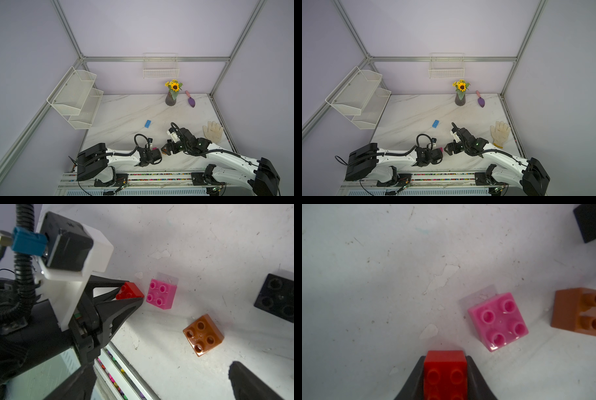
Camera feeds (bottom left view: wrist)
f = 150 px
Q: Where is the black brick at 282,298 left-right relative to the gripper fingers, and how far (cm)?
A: Right 10.5 centimetres.
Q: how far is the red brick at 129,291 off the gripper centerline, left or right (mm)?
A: Left 46 millimetres.
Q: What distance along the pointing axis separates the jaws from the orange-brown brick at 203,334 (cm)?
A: 5.9 centimetres.
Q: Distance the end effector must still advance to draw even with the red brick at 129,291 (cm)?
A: 12.9 centimetres.
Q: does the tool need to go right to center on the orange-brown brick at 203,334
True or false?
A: True.
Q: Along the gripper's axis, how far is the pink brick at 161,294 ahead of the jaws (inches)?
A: 4.1 inches.
